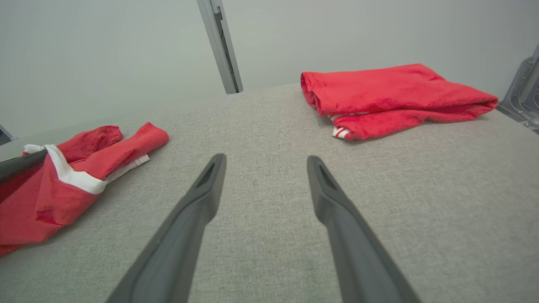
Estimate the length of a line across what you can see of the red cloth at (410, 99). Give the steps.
True size ≈ 20.9 cm
Edges: (313, 107), (489, 94)
Size in pixels = √((489 - 313)² + (107 - 94)²) = 176 px
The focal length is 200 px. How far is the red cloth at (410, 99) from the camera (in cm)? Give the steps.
Distance from the camera = focal length · true size / size in pixels = 200 · 20.9 / 176 = 23.8 cm
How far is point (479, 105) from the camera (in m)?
0.236
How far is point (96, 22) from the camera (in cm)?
57.0
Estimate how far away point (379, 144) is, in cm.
22.8
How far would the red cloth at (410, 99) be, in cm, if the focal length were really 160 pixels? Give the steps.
Distance from the camera = focal length · true size / size in pixels = 160 · 20.9 / 176 = 19.0 cm
